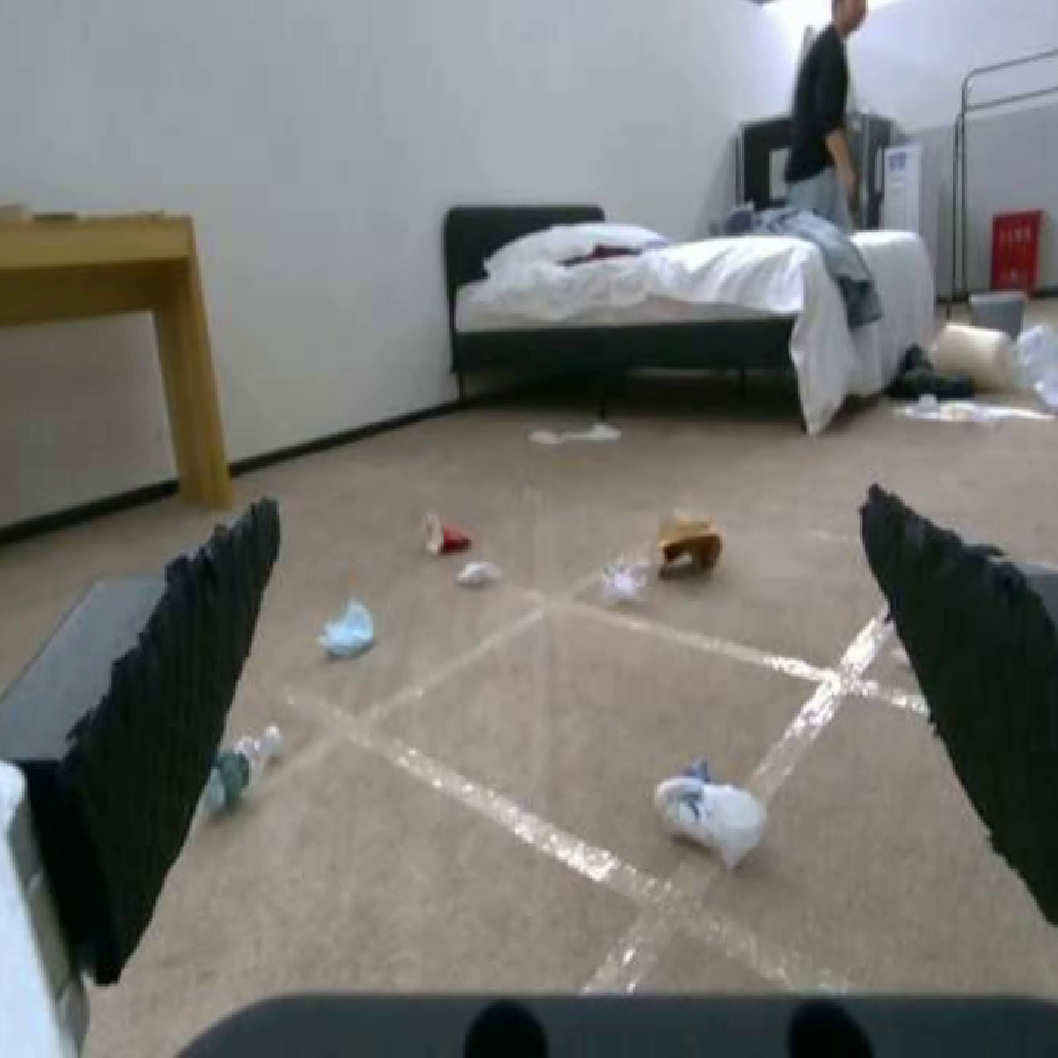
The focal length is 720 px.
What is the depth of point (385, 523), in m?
2.267
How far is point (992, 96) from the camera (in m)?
5.694
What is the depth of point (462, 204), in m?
3.943
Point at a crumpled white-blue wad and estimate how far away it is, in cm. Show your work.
Pixel: (709, 813)
Edge pixels: (662, 781), (759, 842)
Apparent span = √((759 − 662)² + (842 − 781)²) = 115 px
True span ≈ 13.1 cm
Distance = focal length × true span ÷ apparent span = 720 × 13.1 ÷ 115 = 82.0 cm
